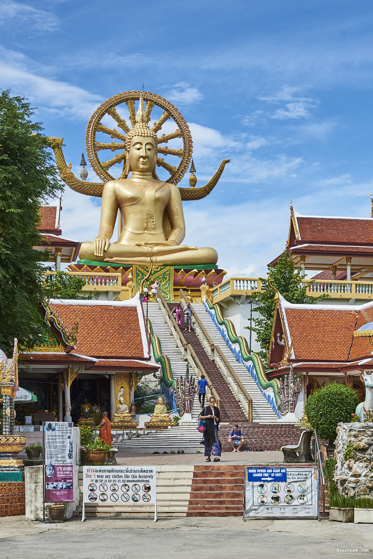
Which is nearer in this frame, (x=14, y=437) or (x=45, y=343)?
(x=14, y=437)

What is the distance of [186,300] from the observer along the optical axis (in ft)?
115

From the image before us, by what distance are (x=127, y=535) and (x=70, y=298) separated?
64.5 feet

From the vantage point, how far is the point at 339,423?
47.1 feet

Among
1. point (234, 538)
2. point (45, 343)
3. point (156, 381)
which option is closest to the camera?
point (234, 538)

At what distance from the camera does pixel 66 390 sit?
77.7ft

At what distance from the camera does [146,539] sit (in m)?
12.0

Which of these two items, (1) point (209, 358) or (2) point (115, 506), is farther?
(1) point (209, 358)

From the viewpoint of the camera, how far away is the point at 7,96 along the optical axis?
19500mm

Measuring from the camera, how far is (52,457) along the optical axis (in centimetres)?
1391

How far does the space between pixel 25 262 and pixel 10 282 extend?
609 mm

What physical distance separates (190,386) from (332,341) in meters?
5.11

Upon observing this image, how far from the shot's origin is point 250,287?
1435 inches

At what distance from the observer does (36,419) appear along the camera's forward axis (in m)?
24.7

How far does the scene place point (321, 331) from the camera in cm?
2784

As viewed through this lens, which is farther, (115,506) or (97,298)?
(97,298)

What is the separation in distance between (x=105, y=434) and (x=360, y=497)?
635cm

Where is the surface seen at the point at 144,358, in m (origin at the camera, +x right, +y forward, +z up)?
(-1.35, 25.97, -2.51)

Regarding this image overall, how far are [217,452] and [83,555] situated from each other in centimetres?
704

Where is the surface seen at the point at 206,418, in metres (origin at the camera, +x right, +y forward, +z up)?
(0.43, 17.50, -2.97)

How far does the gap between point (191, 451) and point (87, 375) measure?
6112 mm

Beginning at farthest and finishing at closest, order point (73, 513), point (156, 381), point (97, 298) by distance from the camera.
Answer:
point (97, 298), point (156, 381), point (73, 513)

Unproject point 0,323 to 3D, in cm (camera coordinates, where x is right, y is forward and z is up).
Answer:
(-429, 1886, -101)
